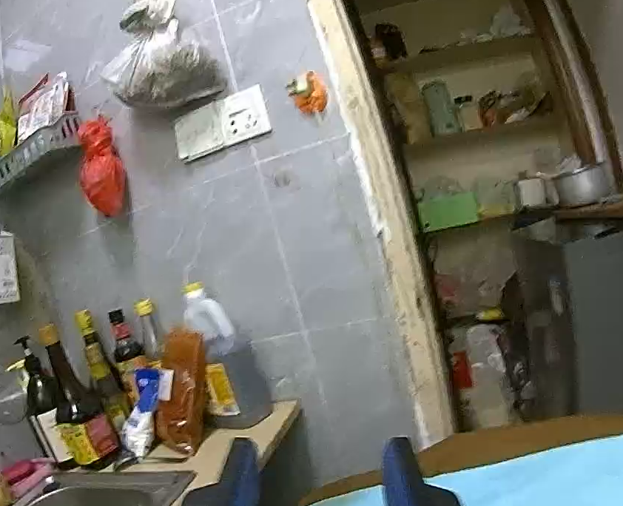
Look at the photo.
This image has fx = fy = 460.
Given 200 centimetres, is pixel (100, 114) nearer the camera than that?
yes
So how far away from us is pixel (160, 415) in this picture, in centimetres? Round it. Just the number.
70
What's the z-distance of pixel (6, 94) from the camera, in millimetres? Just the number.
822
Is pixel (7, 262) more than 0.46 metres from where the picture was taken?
yes
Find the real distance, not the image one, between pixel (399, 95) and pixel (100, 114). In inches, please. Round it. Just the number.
55
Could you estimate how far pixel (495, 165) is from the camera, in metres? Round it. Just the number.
1.91
